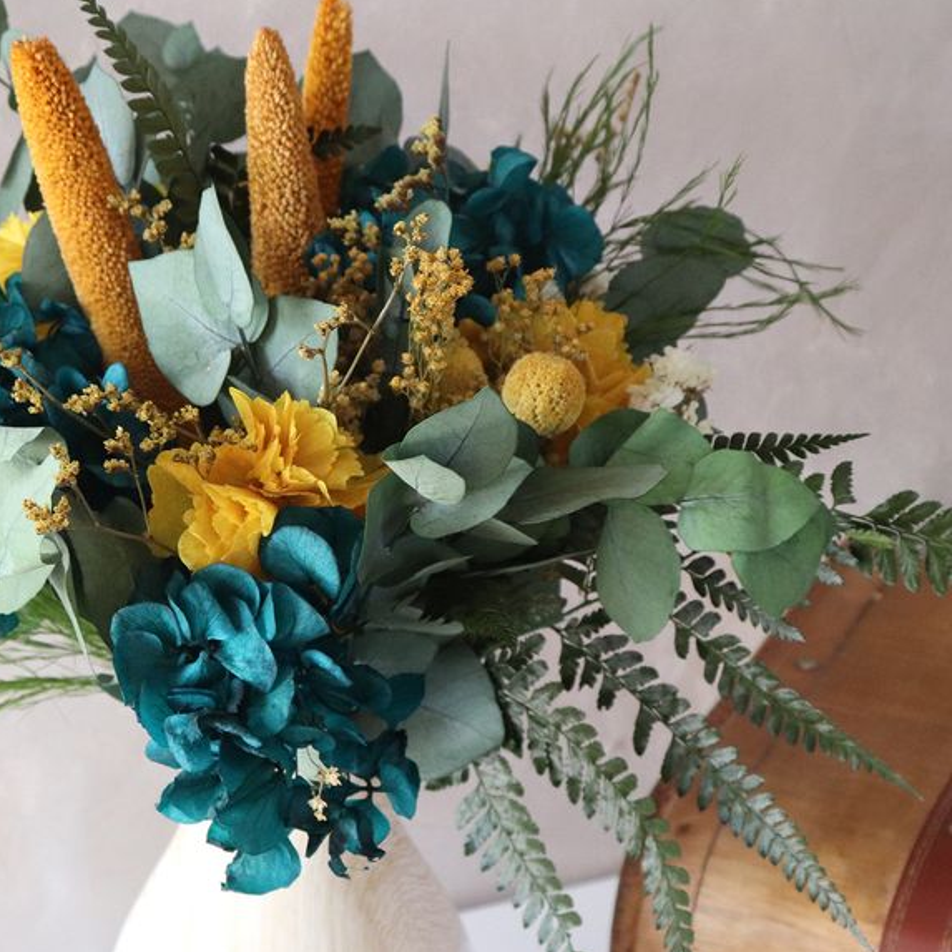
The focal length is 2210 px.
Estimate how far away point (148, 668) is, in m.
0.645
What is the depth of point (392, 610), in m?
0.684
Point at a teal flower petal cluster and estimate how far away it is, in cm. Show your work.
Pixel: (271, 705)
Edge pixels: (238, 569), (294, 878)
Size in the image = √((294 − 238)² + (878 − 569)²) = 314 px
Physical size ≈ 9.2 cm
Distance from the camera = focal length × physical size / size in the image = 2210 × 9.2 / 314 = 64.8 cm
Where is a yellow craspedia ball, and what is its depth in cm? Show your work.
Pixel: (544, 392)
Edge pixels: (514, 363), (574, 422)
Size in the image = √((574 − 514)² + (422 − 363)²) = 84 px
Physical size ≈ 2.6 cm
Distance from the camera = focal length × physical size / size in the image = 2210 × 2.6 / 84 = 68.4 cm
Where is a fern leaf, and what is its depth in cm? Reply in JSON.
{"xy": [617, 816], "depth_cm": 69.7}
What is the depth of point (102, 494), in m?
0.701
